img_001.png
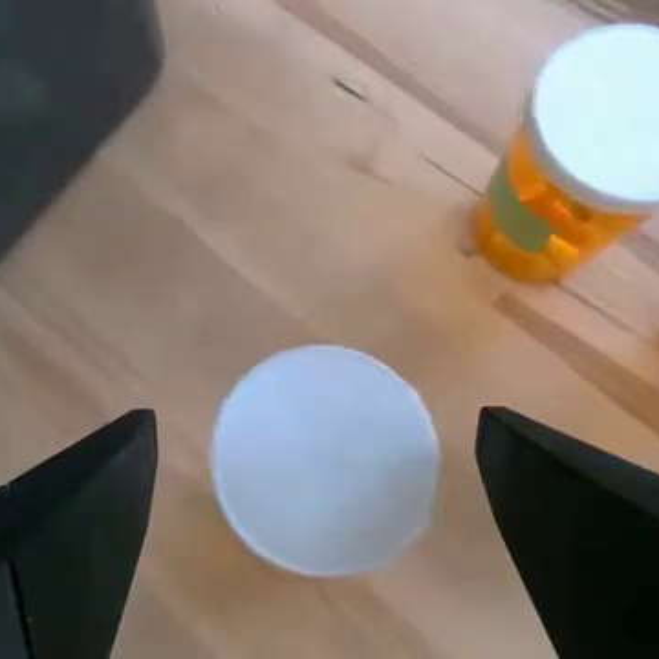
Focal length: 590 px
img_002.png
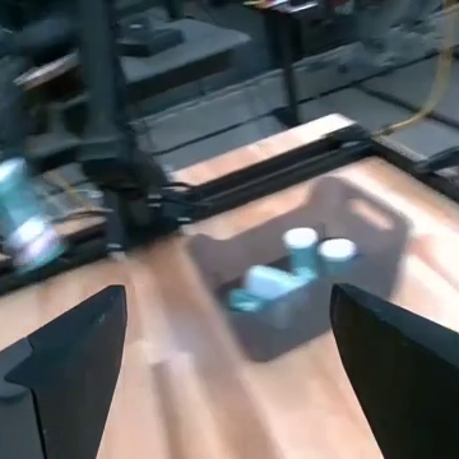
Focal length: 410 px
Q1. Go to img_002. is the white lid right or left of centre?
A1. right

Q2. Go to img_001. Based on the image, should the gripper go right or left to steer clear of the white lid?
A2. left

